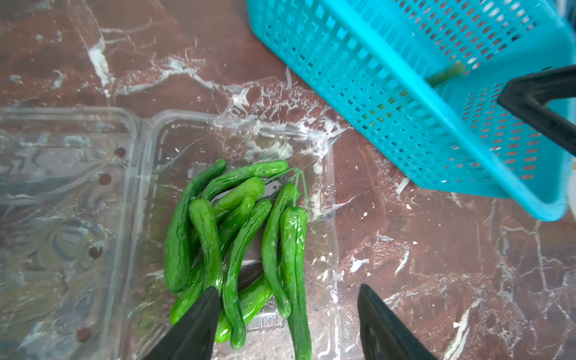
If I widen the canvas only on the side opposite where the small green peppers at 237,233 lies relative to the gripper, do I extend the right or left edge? right
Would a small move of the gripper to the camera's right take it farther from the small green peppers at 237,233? yes
